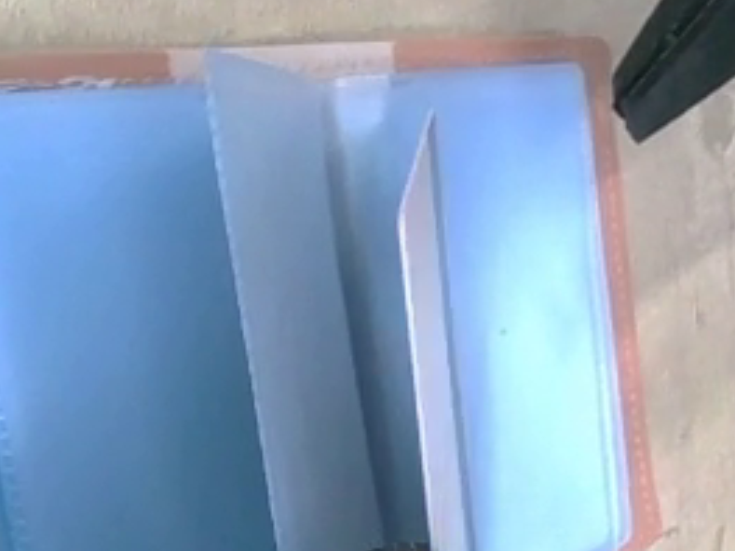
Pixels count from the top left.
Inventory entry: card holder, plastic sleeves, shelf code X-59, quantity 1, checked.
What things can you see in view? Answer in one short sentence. I can see an open holder with bluish plastic sleeves and a brownish-orange border, a thin whitish card-like piece, a pale surface and part of a black gripper.
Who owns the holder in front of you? Can't tell from the photo.
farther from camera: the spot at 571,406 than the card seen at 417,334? yes
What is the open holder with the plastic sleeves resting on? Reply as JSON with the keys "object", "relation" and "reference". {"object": "open holder with plastic sleeves", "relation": "on", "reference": "pale surface"}
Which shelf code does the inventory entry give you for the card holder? X-59
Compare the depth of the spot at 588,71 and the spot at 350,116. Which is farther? spot at 588,71
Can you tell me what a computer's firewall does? Filters network traffic to block unwanted connections.
